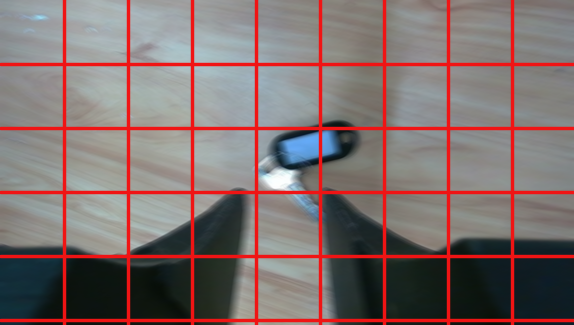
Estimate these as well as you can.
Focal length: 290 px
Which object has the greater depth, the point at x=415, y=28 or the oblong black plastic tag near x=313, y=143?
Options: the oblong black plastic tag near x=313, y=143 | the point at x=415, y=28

the oblong black plastic tag near x=313, y=143

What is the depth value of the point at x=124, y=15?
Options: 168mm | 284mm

168mm

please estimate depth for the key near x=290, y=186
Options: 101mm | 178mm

178mm

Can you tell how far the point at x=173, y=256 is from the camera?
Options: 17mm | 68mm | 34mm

68mm

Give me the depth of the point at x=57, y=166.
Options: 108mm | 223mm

223mm

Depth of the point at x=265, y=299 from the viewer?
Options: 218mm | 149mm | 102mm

218mm

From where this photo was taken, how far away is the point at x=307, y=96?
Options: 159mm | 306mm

159mm

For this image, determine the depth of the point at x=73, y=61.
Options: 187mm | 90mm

187mm

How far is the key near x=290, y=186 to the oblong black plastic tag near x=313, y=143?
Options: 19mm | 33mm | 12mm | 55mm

33mm

